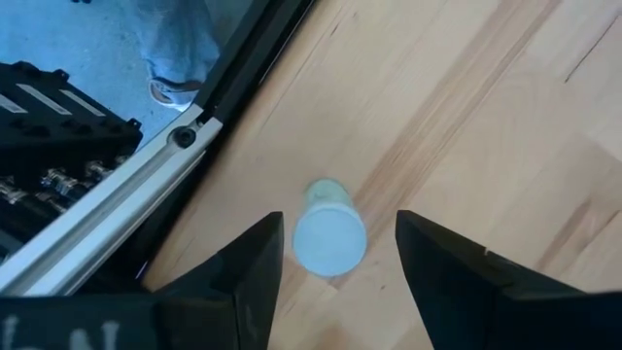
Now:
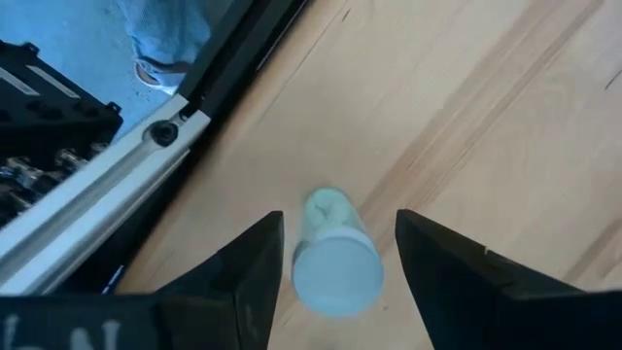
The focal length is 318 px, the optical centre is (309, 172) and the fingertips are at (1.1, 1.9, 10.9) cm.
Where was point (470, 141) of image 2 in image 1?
[448, 135]
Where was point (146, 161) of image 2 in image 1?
[168, 162]
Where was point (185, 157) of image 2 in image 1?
[202, 157]
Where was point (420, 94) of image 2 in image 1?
[401, 96]
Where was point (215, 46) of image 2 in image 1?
[226, 61]
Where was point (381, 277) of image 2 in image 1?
[365, 242]
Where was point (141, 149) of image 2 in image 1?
[165, 151]
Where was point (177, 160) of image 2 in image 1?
[195, 160]
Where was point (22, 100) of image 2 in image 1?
[58, 119]
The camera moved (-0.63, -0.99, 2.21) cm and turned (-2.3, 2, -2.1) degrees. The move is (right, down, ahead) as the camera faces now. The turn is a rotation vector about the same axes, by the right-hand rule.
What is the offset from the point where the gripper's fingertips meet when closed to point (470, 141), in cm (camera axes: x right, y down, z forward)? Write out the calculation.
Same point in image 1: (448, 135)
Lens distortion: small
Corrected for the turn = (448, 135) rotated by (2.3, -2, 2.1) degrees = (437, 128)
Shift in x = 437 - 470 = -33 px
Pixels from centre = 437 - 309 = 128 px
Depth = (focal length * move right - pixels from centre * move ahead) / shift = (318 * (-0.63) - 128 * 2.21) / (-33) = (-200.34 - 282.88) / (-33) = -483.22 / (-33) = 14.6 cm
Right of the camera = (x - centre x) * depth / focal length = (470 - 309) * 14.6 / 318 = 7.4 cm
Down from the camera = (y - centre y) * depth / focal length = (141 - 172) * 14.6 / 318 = -1.4 cm
From the fingertips = (right, down, depth) - fingertips = (7.4, -1.4, 14.6) - (1.1, 1.9, 10.9) = (6.3, -3.3, 3.7) cm
Between the fingers? no
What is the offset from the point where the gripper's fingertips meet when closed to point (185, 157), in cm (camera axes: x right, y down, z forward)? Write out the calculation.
Same point in image 1: (202, 157)
Lens distortion: small
Corrected for the turn = (202, 157) rotated by (2.3, -2, 2.1) degrees = (190, 140)
Shift in y = 140 - 157 = -17 px
Pixels from centre = 140 - 172 = -32 px
Depth = (focal length * move down - pixels from centre * move ahead) / shift = (318 * (-0.99) - (-32) * 2.21) / (-17) = (-314.82 - (-70.72)) / (-17) = -244.1 / (-17) = 14.4 cm
Right of the camera = (x - centre x) * depth / focal length = (185 - 309) * 14.4 / 318 = -5.6 cm
Down from the camera = (y - centre y) * depth / focal length = (157 - 172) * 14.4 / 318 = -0.7 cm
From the fingertips = (right, down, depth) - fingertips = (-5.6, -0.7, 14.4) - (1.1, 1.9, 10.9) = (-6.7, -2.6, 3.5) cm
Between the fingers? no
